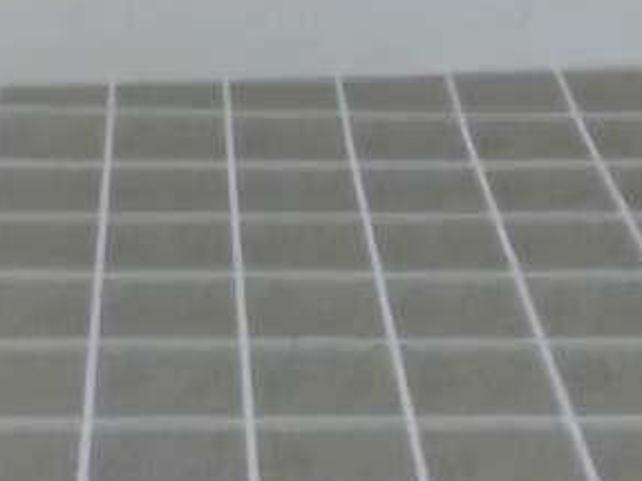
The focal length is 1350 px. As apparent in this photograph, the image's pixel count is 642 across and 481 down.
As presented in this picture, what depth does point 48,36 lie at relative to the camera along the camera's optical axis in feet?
1.814

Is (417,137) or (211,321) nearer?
(211,321)

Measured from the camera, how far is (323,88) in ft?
1.894

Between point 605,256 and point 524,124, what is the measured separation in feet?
0.305

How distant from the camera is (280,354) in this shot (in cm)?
42.6

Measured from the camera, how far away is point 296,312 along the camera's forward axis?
44.5 cm

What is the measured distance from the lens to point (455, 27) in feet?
1.897

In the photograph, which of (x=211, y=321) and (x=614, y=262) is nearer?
(x=211, y=321)

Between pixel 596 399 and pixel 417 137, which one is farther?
pixel 417 137

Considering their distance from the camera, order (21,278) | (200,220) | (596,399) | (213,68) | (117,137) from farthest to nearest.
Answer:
(213,68)
(117,137)
(200,220)
(21,278)
(596,399)

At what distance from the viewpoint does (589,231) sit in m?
0.496

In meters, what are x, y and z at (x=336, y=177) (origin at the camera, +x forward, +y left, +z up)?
(0.518, -0.006, 0.024)

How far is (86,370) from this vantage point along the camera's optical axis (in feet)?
1.356

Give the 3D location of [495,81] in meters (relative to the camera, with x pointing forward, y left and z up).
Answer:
(0.588, -0.073, 0.066)

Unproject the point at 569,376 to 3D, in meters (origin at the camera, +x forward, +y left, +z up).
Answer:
(0.426, -0.077, -0.043)

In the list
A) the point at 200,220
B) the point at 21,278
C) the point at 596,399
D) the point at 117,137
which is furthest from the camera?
the point at 117,137

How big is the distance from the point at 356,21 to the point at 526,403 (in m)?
0.215

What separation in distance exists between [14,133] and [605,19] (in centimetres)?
24.8

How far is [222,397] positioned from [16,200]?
0.134 metres

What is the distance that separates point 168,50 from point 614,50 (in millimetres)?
188

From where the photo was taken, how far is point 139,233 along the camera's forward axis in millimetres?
479

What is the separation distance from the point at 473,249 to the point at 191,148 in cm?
12.1

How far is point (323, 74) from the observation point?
583 mm
